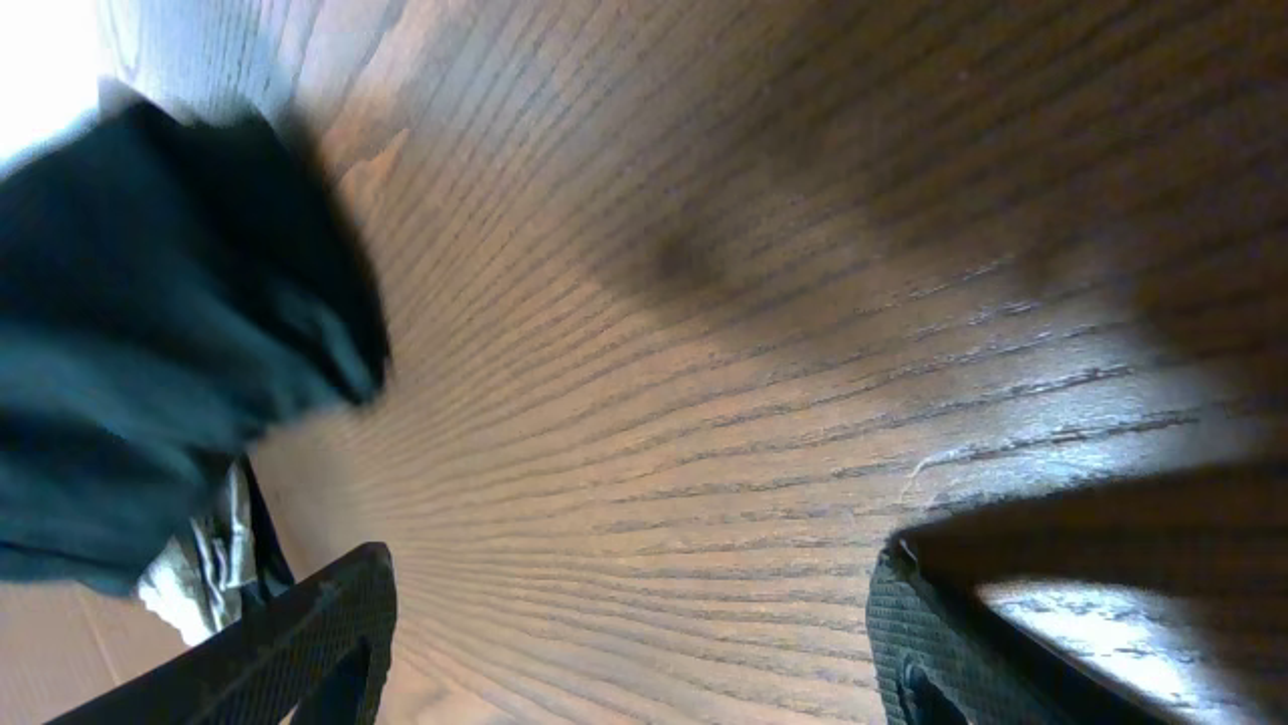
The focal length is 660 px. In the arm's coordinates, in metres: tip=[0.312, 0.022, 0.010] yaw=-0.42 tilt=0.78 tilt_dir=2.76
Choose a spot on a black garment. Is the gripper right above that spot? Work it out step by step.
Black garment: pixel (194, 321)
Going straight down, the gripper lands at: (750, 513)
Gap right in the image ≈ -0.174 m
Gap up in the image ≈ -0.003 m
Image right, in the arm's axes = (cos(yaw), sin(yaw)) = (cos(-0.42), sin(-0.42)) = (0.913, -0.408)
Image up, in the arm's axes = (-sin(yaw), cos(yaw)) = (0.408, 0.913)
Move = gap right × image right + gap up × image up = -0.174 × (0.913, -0.408) + (-0.003) × (0.408, 0.913) = (-0.160, 0.068) m
New position = tip + move = (0.312, 0.022) + (-0.160, 0.068) = (0.152, 0.090) m
Length of the move = √((-0.160)² + 0.068²) = 0.174 m
Lined up (within 0.02 m)? 0.174 ≥ 0.02, so no
